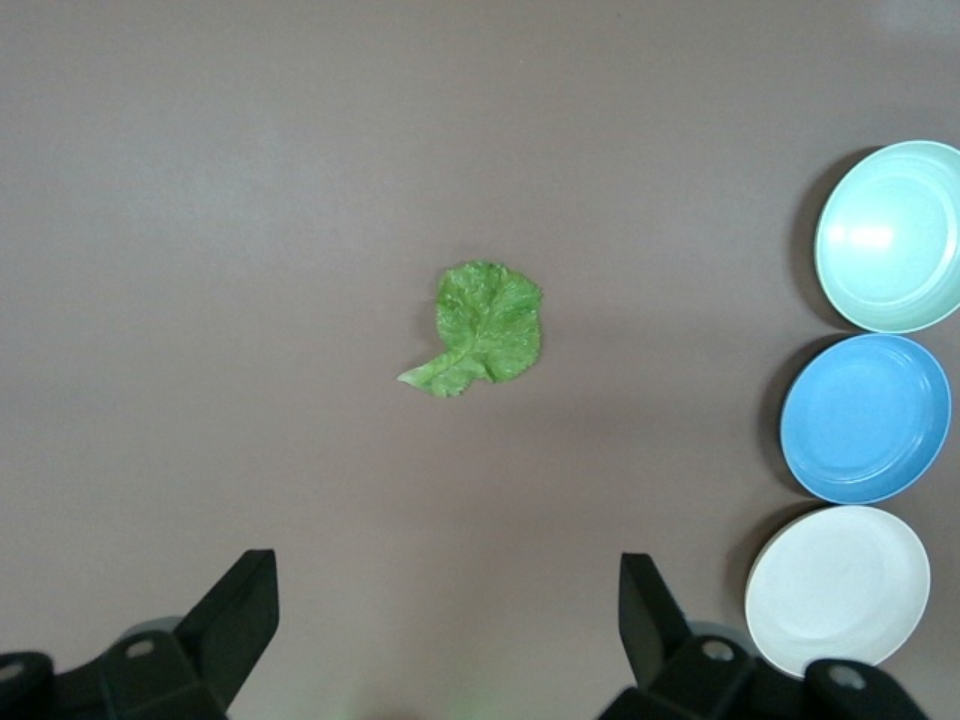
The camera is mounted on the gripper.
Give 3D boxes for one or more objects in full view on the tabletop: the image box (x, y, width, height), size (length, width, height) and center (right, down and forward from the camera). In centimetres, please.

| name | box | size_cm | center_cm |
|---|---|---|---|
| green leaf | [398, 261, 144, 137] | [15.1, 12.0, 1.8] | [0.2, -2.4, 61.2] |

